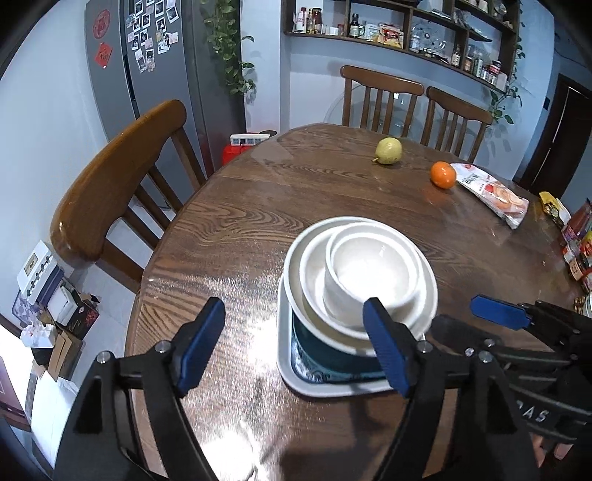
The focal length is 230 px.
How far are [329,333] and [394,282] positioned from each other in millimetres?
75

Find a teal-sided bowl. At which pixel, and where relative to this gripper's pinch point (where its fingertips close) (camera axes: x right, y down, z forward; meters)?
(326, 351), offset (0.023, 0.050, 0.031)

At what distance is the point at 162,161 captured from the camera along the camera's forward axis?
3.646 feet

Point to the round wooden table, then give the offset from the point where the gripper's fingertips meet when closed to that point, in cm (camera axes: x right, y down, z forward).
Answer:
(241,221), offset (-8.2, -6.4, 19.3)

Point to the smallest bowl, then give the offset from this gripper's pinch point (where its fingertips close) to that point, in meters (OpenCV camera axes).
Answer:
(370, 269), offset (0.067, -0.009, 0.068)

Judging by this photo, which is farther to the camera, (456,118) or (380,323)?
(456,118)

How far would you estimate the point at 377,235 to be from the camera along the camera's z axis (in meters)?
0.206

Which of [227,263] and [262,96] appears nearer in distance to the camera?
[227,263]

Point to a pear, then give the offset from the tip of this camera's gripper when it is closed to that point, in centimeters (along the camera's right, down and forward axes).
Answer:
[389, 150], offset (18.9, -22.2, 28.2)

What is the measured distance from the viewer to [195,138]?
0.959m

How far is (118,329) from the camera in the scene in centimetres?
88.2

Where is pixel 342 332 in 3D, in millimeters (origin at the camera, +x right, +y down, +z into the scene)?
(33, 65, 152)

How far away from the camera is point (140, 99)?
0.797 m

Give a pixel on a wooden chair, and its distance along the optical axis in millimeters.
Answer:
[118,184], 269 millimeters

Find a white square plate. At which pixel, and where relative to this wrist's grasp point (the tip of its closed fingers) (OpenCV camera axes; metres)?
(296, 377), offset (-0.001, 0.087, 0.049)

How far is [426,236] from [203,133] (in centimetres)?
109.8

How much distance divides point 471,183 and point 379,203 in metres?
0.272

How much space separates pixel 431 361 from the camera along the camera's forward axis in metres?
0.064

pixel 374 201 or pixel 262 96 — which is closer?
pixel 374 201

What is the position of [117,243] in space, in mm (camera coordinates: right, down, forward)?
(-1282, 8, 1252)

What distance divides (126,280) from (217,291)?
14.0 cm

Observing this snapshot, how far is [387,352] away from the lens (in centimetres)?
7.9

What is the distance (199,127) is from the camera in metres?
0.941
